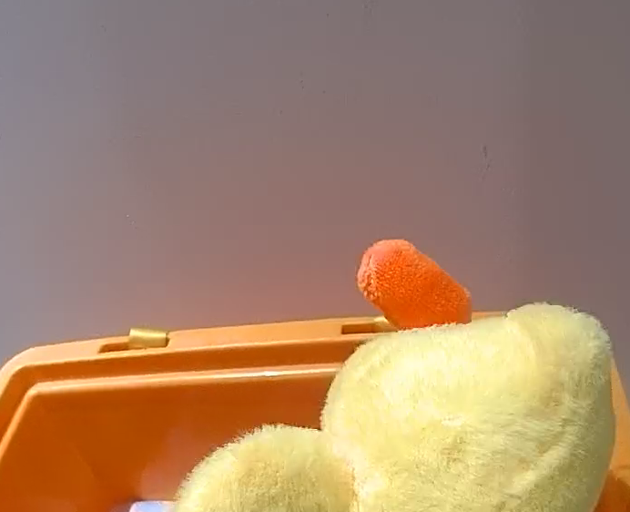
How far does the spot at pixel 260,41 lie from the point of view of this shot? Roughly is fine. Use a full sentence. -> The spot at pixel 260,41 has a depth from the camera of 227 mm.
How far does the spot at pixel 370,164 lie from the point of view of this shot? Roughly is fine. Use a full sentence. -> The spot at pixel 370,164 has a depth from the camera of 253 mm.
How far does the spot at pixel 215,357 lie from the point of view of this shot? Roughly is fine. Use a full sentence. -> The spot at pixel 215,357 has a depth from the camera of 247 mm.
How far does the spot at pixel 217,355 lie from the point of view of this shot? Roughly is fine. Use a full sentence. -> The spot at pixel 217,355 has a depth from the camera of 247 mm.
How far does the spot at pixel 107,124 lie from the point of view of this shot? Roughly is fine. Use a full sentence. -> The spot at pixel 107,124 has a depth from the camera of 250 mm.
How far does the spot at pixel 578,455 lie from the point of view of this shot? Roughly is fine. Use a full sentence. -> The spot at pixel 578,455 has a depth from the camera of 100 mm.
